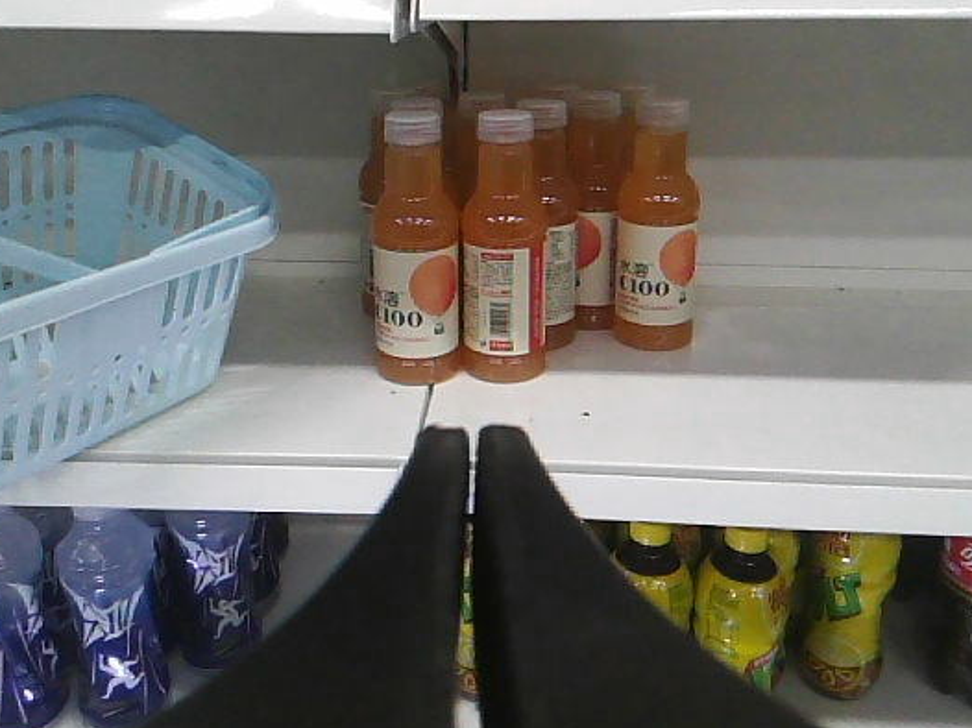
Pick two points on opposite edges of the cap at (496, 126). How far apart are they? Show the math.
Real size ≈ 3.8 cm
Opposite edges: (477, 126), (533, 126)
Apparent size = 533 - 477 = 56 px
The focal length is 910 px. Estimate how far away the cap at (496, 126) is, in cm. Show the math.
Depth = focal length × real size / apparent size = 910 × 3.8 / 56 = 61.8 cm
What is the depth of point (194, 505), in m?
0.58
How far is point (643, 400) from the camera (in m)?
0.65
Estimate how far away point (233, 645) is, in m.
0.80
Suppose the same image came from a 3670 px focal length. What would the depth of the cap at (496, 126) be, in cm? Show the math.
Depth = focal length × real size / apparent size = 3670 × 3.8 / 56 = 249.0 cm
